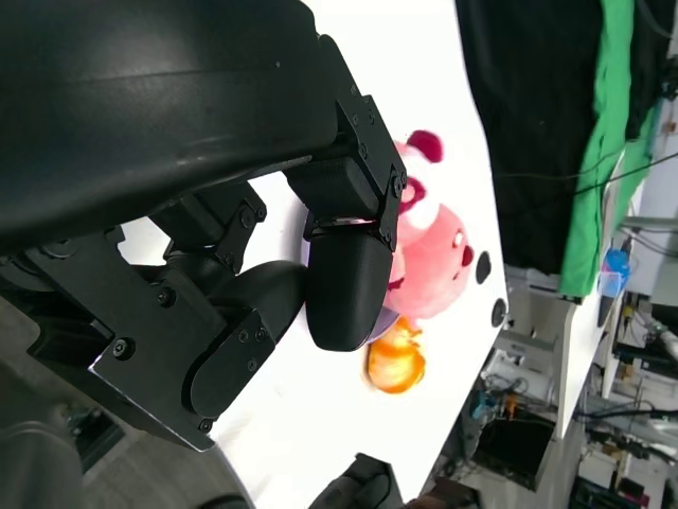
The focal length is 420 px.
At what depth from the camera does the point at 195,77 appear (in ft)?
0.20

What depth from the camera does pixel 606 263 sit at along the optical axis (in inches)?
53.05

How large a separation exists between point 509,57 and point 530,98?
0.09 m

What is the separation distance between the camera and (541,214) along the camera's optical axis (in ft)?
3.17

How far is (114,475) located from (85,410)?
215 mm

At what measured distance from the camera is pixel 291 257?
37.0cm

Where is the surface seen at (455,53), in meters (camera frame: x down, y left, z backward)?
(-0.259, -0.142, -0.537)

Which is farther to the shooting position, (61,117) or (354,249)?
(354,249)

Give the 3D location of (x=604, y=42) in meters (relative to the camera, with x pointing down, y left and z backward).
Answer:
(-0.384, -0.470, -0.753)

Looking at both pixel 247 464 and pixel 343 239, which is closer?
pixel 343 239

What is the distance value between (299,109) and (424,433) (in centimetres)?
65.3

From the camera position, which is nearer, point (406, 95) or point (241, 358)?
point (241, 358)

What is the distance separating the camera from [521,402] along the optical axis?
2451 millimetres

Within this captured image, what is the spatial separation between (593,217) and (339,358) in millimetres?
771

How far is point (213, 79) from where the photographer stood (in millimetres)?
65

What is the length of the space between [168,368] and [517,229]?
1036 mm

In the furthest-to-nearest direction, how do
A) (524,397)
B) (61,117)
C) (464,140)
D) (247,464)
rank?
(524,397) → (464,140) → (247,464) → (61,117)

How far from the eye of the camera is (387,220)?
0.452 feet

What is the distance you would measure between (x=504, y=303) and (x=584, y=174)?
1.082 ft

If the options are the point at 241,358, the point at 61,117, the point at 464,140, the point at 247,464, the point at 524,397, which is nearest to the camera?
the point at 61,117

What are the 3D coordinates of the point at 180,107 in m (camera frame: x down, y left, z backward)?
(-0.021, 0.024, -0.060)

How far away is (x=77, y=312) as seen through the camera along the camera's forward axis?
0.245 feet

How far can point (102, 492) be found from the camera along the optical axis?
3.133ft
